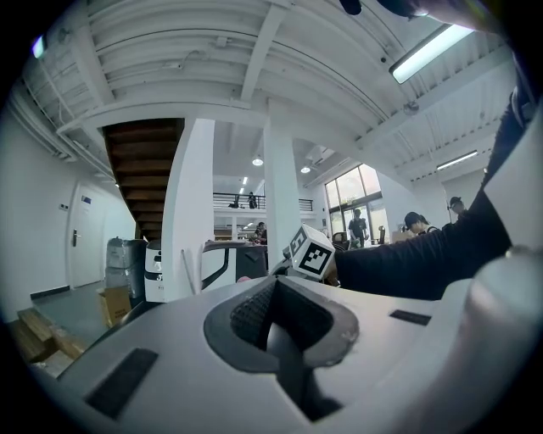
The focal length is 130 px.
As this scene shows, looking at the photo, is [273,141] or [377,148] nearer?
[273,141]

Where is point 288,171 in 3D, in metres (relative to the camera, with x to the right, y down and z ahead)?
(0.127, -0.362, 1.075)

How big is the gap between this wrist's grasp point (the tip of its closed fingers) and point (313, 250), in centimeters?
11.7

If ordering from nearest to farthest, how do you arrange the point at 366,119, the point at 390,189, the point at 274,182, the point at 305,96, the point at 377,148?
the point at 274,182
the point at 305,96
the point at 366,119
the point at 377,148
the point at 390,189

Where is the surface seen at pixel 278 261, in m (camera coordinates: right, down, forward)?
(0.032, 0.345, 0.885)

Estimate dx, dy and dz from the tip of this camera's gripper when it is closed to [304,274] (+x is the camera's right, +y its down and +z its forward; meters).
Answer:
(0.047, 0.059, 0.110)

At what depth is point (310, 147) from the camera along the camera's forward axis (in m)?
5.298

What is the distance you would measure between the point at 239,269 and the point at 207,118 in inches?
65.05

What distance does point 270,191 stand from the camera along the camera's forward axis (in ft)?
3.556

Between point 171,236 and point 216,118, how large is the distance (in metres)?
1.276

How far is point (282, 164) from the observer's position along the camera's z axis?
106.8 cm

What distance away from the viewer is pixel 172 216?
0.871m

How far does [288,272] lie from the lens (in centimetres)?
26.4

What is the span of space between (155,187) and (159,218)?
68.2 cm

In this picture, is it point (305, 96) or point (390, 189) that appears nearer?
point (305, 96)

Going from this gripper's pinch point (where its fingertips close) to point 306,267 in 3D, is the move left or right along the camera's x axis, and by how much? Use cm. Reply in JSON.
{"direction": "right", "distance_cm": 4.9}

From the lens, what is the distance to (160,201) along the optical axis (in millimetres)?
1858

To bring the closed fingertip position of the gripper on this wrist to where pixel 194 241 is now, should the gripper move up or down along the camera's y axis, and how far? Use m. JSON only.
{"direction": "down", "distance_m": 0.320}

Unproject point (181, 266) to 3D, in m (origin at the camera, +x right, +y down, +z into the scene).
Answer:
(-0.832, 0.482, 0.966)

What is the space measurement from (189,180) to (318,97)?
1791 mm

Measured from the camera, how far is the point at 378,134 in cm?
144.6

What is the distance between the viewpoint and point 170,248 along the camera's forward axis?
816 mm

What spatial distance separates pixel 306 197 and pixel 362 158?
573.7 centimetres

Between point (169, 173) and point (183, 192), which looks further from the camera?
point (169, 173)

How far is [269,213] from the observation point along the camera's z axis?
108.9 cm

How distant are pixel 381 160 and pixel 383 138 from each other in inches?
35.83

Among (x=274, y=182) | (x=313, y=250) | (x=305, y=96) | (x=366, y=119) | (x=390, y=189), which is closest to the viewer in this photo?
(x=313, y=250)
